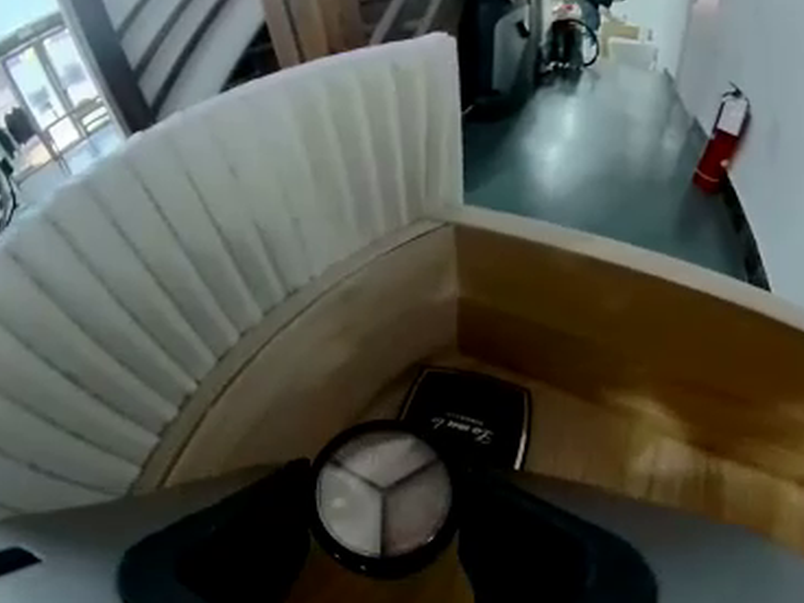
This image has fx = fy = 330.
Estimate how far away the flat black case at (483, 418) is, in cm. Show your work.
Real size ~ 6.7 cm
Opposite edges: (409, 394), (530, 434)
Size in pixels = sqrt((530 - 409)**2 + (434 - 394)**2) = 127 px
Depth = focal length * real size / size in pixels = 330 * 6.7 / 127 = 17.4 cm
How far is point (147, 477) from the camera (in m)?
0.087
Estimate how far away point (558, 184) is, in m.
1.250
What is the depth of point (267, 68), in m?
1.577
